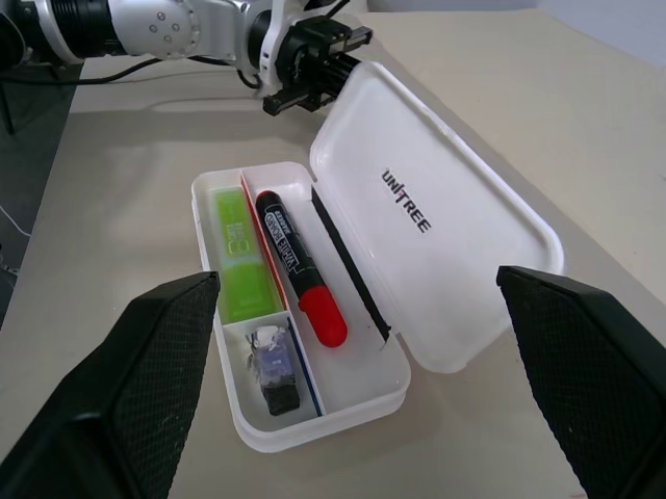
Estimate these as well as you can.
hey which is further back, the red marker at pixel x=297, y=266 or the spot at x=266, y=176
Answer in a sentence.
Answer:
Comparing how far the red marker at pixel x=297, y=266 and the spot at x=266, y=176 are from the camera, the farther is the spot at x=266, y=176.
What is the true 3D distance from the spot at x=417, y=267 to the green marker at pixel x=236, y=260? (in millimeters) Answer in a sentence.
Answer:
The distance of the spot at x=417, y=267 from the green marker at pixel x=236, y=260 is about 108 millimetres.
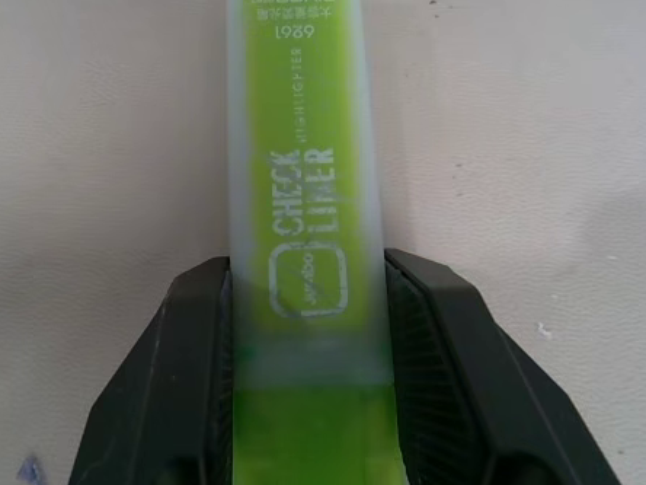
hey which is further back, the spot at x=405, y=69 or the short light yellow-green highlighter marker at pixel x=306, y=165
Answer in a sentence.
Answer:
Comparing how far the spot at x=405, y=69 and the short light yellow-green highlighter marker at pixel x=306, y=165 are from the camera, the farther is the spot at x=405, y=69.
What is the true 3D distance from the spot at x=76, y=239 to the short light yellow-green highlighter marker at pixel x=306, y=165? (in millimeters) Answer in a sentence.
Answer:
The distance of the spot at x=76, y=239 from the short light yellow-green highlighter marker at pixel x=306, y=165 is about 45 millimetres.
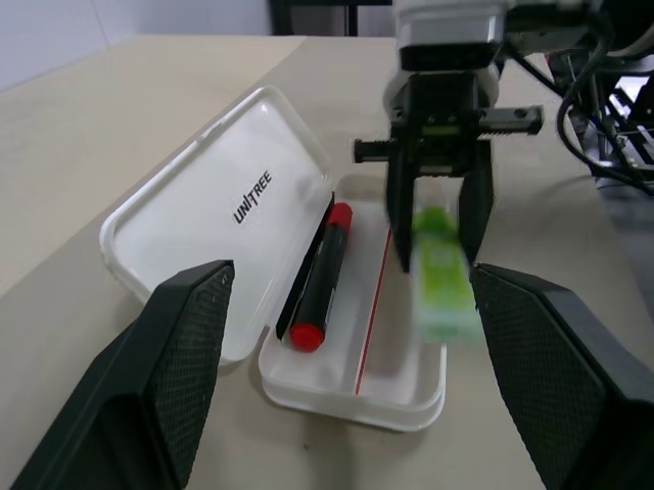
hey which is further back, the spot at x=614, y=250 or the spot at x=535, y=377
Answer in a sentence.
Answer:
Comparing how far the spot at x=614, y=250 and the spot at x=535, y=377 are from the camera, the farther is the spot at x=614, y=250.
What is the true 3D distance from the red marker at pixel x=318, y=278 to the spot at x=391, y=210? (in millimeters) Answer in a sentence.
Answer:
The distance of the red marker at pixel x=318, y=278 from the spot at x=391, y=210 is about 55 millimetres.
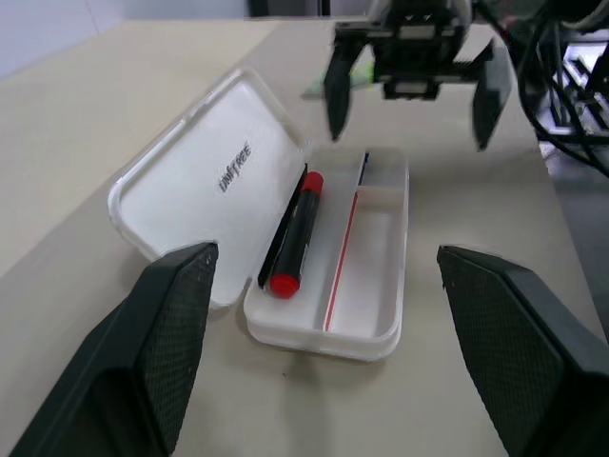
hey which is further back, the spot at x=312, y=359 or the red marker at pixel x=296, y=231
Answer in a sentence.
Answer:
Comparing how far the spot at x=312, y=359 and the red marker at pixel x=296, y=231 are from the camera, the farther is the red marker at pixel x=296, y=231.
What is the true 3D distance from the red marker at pixel x=296, y=231 to the spot at x=482, y=126? (in millimeters) Answer in a sentence.
Answer:
The distance of the red marker at pixel x=296, y=231 from the spot at x=482, y=126 is about 130 millimetres.
